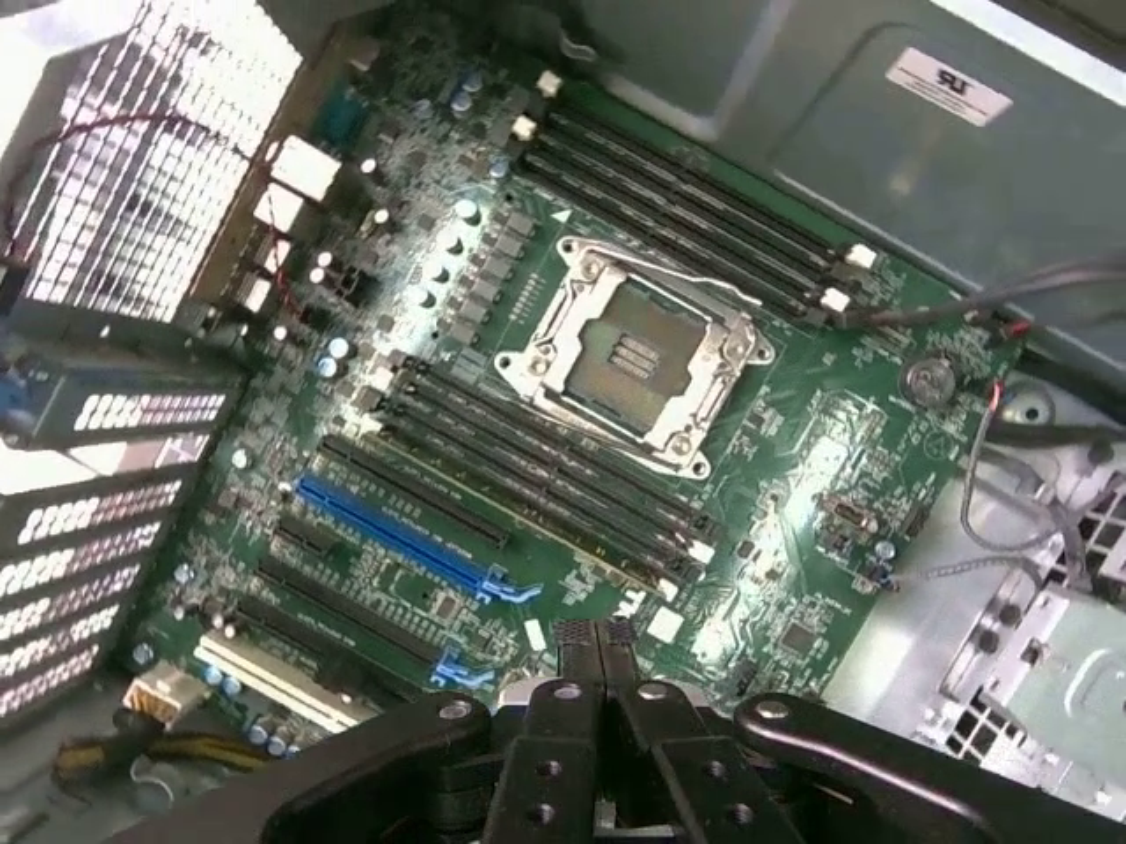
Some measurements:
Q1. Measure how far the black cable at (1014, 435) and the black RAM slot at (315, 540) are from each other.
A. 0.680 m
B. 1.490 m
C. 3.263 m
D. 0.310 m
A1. D

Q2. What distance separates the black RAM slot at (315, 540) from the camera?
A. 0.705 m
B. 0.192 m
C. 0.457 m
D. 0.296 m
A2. D

